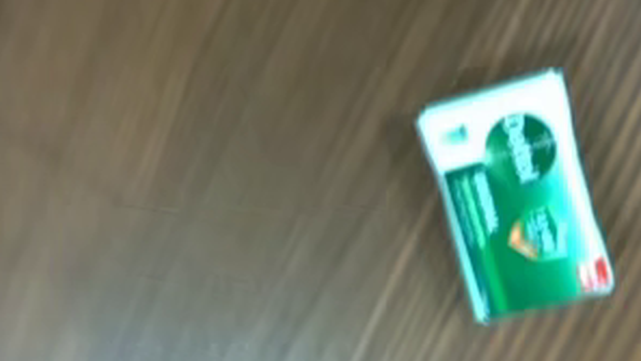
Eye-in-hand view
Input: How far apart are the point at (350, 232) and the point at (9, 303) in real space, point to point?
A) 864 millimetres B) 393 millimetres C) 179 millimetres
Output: C
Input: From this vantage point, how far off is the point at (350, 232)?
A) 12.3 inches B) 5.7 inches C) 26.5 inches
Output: A
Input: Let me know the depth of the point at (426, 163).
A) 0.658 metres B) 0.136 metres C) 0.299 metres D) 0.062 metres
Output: C
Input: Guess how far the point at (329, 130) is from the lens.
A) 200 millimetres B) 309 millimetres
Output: B
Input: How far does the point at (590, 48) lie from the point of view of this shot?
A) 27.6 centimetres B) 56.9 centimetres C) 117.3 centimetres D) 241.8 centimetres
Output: A
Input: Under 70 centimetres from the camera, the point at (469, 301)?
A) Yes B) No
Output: A
